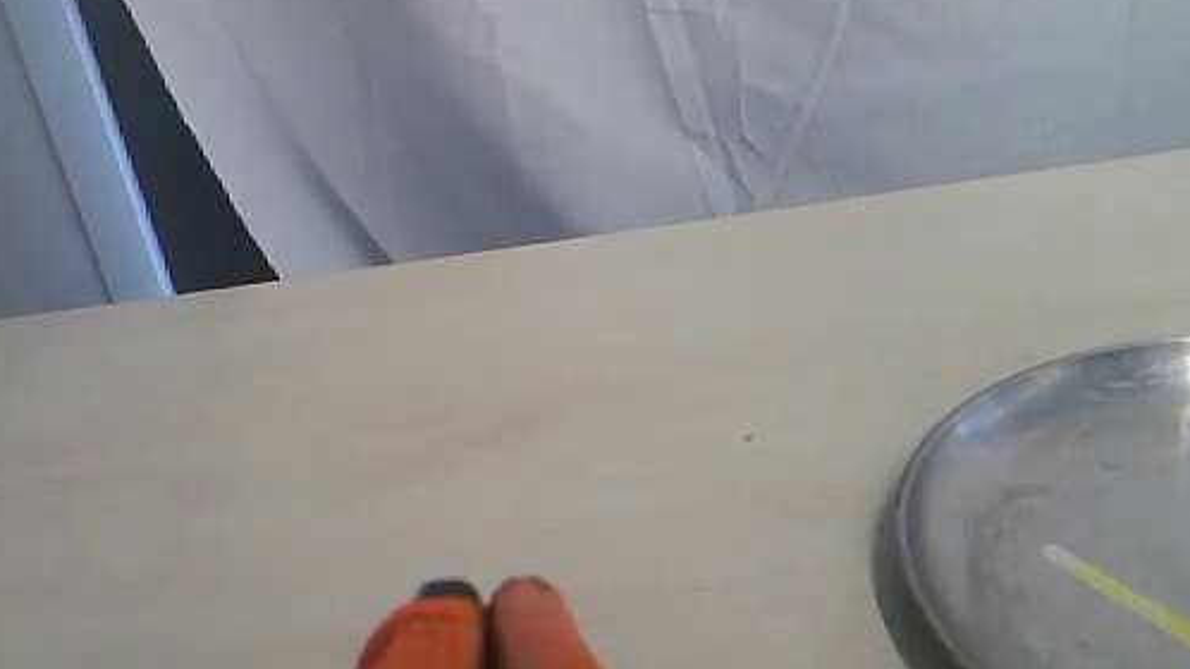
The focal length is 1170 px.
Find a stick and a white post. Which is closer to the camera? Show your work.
Stick: pixel (1141, 610), depth: about 36.0 cm
White post: pixel (56, 96), depth: about 91.6 cm
Comparison: 36.0 < 91.6
Answer: stick
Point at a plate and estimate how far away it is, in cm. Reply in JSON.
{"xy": [961, 596], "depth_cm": 37.0}
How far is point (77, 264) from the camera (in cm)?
99.2
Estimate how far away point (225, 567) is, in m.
0.457
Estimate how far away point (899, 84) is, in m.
0.802
